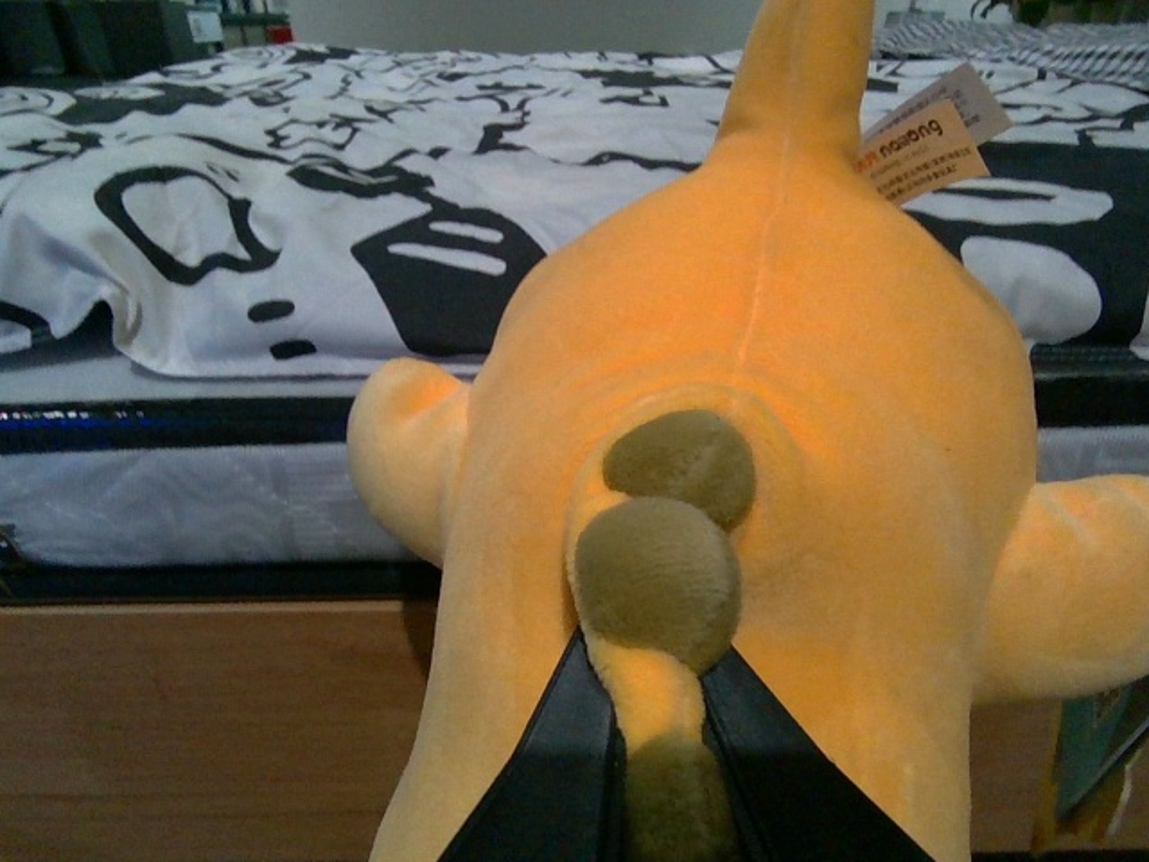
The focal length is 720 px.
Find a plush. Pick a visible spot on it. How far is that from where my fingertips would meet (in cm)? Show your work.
Where the fingertips would meet: pixel (629, 598), depth ≈ 10.0 cm
Plush: pixel (771, 360), depth ≈ 12.3 cm
Forward = object depth − fingertip depth = 12.3 − 10.0 = 2.3 cm
Right of the fingertips ≈ 2.6 cm
Down from the fingertips ≈ -3.6 cm
Distance = √(forward² + right² + down²) = √(2.3² + 2.6² + (-3.6)²) = 5.0 cm
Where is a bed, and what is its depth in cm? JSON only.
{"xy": [271, 236], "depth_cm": 28.2}
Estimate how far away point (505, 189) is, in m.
0.347
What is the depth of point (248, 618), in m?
0.275
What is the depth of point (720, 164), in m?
0.181
